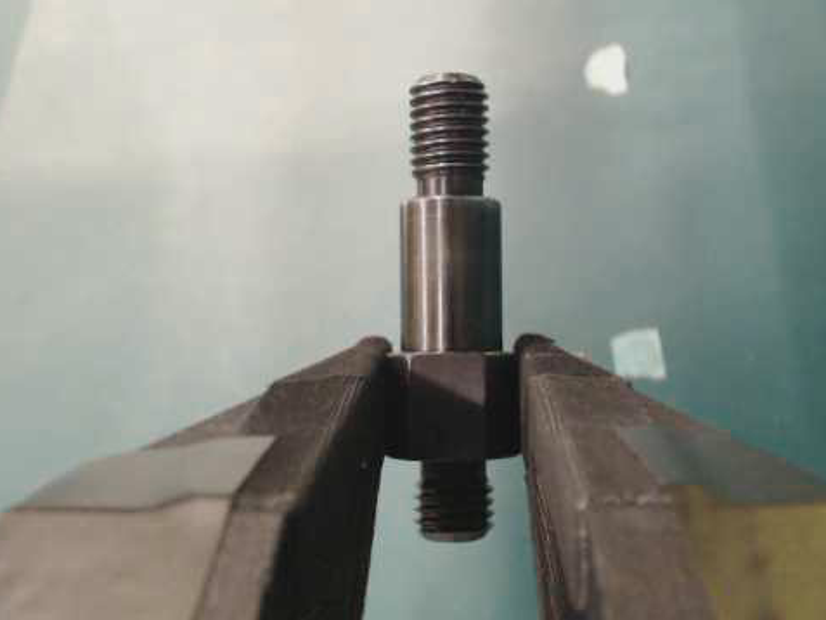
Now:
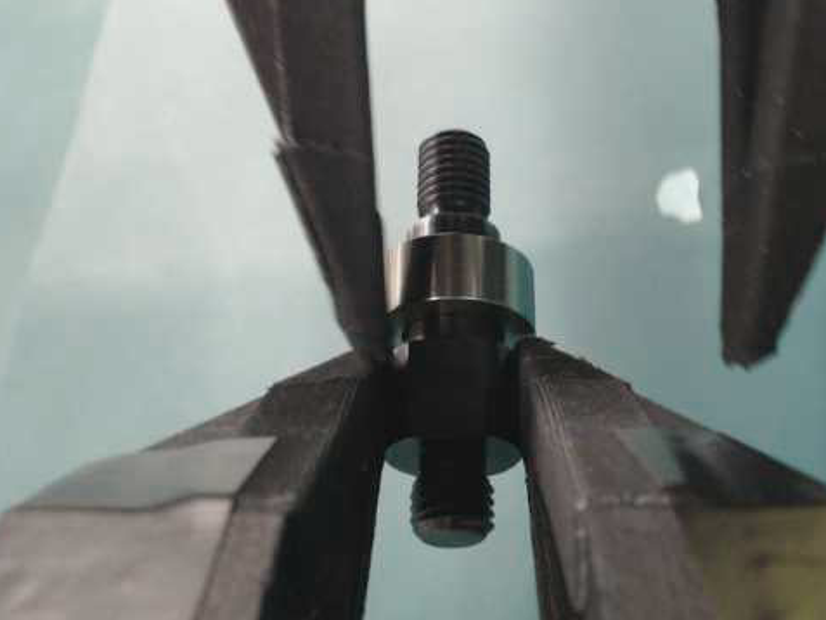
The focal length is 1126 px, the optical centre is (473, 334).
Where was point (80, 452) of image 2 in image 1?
[46, 328]
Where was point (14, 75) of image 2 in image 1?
out of view
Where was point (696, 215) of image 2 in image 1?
[623, 89]
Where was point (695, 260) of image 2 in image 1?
[621, 130]
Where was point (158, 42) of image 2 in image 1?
out of view
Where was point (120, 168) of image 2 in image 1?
[70, 59]
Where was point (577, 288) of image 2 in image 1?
[510, 160]
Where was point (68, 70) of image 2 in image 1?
out of view
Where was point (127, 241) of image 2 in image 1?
[80, 129]
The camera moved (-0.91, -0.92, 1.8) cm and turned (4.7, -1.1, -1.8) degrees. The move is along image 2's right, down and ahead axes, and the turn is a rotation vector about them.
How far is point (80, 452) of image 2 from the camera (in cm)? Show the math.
In image 1: (46, 328)
Lens distortion: small
With the camera's turn undone = (46, 328) rotated by (-4.7, 1.1, 1.8) degrees = (69, 407)
Shift in y = 407 - 452 = -45 px
Pixels from centre = 407 - 334 = 73 px
Depth = (focal length * move down - pixels from centre * move ahead) / shift = (1126 * (-0.92) - 73 * 1.8) / (-45) = (-1035.92 - 131.4) / (-45) = -1167.32 / (-45) = 25.9 cm
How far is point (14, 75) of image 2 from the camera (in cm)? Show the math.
In image 1: out of view, so can't triangulate
Depth: about 32.8 cm
